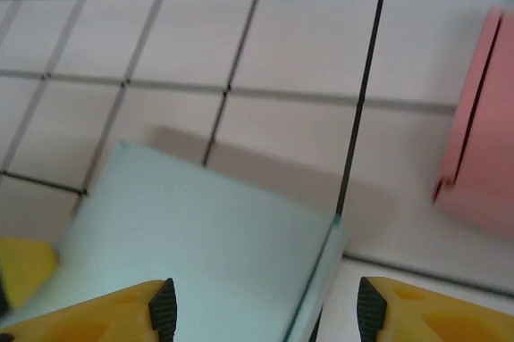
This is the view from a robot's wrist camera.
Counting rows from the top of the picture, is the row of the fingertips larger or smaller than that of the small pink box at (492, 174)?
larger

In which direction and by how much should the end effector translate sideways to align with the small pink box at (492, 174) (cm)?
10.2 right

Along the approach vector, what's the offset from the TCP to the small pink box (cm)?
7.1

